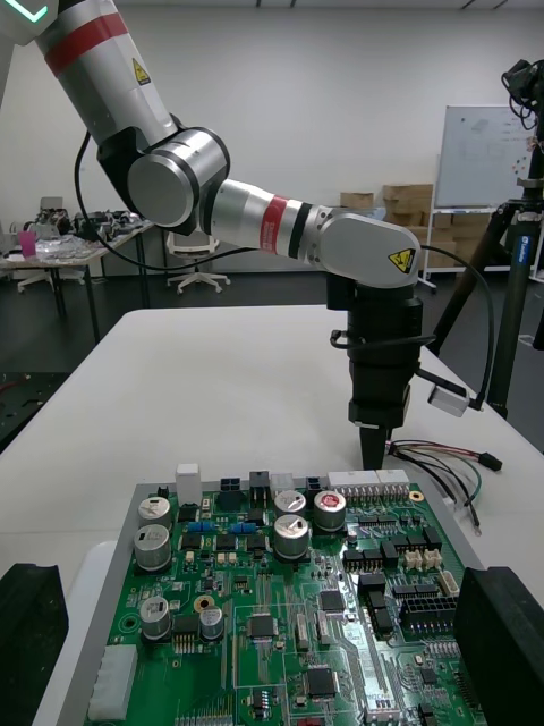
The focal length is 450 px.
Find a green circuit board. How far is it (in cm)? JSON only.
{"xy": [261, 661], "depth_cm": 18.2}
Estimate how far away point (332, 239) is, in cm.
46.3
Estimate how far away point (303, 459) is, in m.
0.566
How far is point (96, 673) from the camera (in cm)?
17.8
